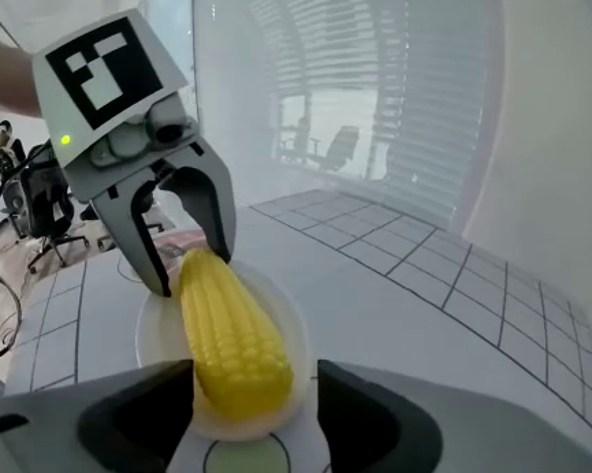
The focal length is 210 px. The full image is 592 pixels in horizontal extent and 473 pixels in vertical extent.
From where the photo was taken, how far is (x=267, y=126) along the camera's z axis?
0.612 meters

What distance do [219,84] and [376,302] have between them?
91.7 cm

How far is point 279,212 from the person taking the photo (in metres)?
0.370

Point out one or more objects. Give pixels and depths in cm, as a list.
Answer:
- plate (152, 327): 11.9 cm
- cob (230, 332): 8.7 cm

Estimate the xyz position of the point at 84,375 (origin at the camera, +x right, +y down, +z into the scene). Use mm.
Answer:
(-153, 100, 80)

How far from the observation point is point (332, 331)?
154 mm

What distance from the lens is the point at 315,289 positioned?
197 millimetres

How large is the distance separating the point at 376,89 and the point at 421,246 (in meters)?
0.311

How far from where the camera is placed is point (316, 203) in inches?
16.73

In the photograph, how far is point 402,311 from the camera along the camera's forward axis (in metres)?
0.178

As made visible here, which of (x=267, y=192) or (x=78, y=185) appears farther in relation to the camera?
(x=267, y=192)

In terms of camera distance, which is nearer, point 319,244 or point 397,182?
point 319,244

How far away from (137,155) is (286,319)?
15.7 cm

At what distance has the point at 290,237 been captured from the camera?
290 mm

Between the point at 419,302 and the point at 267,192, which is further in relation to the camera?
the point at 267,192

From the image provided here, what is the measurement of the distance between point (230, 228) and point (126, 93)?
0.422 ft

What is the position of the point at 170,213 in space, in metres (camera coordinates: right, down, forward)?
(-1.271, -0.264, 1.869)

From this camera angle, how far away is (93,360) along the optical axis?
0.306 feet
